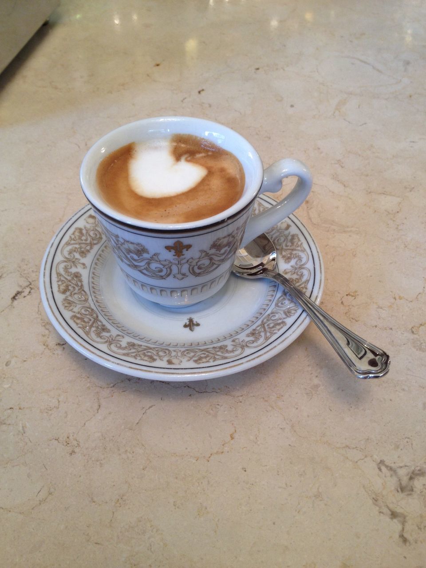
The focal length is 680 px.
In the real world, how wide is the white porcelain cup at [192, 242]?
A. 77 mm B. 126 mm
A. 77 mm
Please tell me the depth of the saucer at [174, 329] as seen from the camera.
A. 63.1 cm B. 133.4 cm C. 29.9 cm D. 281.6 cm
C. 29.9 cm
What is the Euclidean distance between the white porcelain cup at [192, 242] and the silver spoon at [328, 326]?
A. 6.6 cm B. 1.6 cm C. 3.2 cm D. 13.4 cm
A. 6.6 cm
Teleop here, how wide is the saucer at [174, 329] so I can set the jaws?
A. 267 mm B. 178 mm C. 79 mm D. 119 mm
D. 119 mm
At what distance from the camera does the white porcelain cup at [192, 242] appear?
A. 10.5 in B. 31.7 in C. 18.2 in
A. 10.5 in
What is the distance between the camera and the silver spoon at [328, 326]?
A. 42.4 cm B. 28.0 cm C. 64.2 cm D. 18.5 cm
B. 28.0 cm
